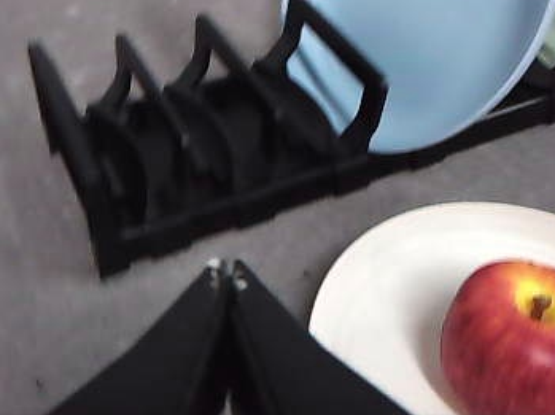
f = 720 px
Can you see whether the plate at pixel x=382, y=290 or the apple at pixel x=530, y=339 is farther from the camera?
the plate
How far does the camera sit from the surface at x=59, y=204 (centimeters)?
42.0 centimeters
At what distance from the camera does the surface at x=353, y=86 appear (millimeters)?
485 millimeters
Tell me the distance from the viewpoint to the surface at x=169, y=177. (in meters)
0.409 meters
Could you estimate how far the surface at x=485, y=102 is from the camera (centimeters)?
37.4 centimeters
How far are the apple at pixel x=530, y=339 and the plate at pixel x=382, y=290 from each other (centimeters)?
9.3 centimeters
